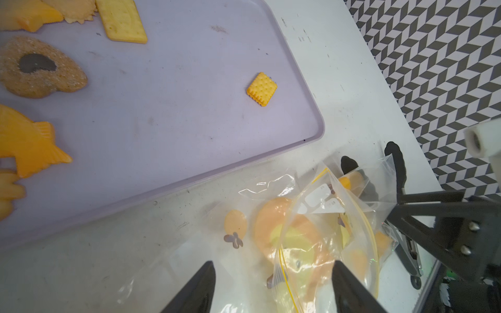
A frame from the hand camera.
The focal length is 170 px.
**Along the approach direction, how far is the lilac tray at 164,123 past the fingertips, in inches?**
5.1

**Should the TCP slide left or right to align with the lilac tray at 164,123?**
left

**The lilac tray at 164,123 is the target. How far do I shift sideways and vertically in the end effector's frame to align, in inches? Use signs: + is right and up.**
(-4.3, 1.6)

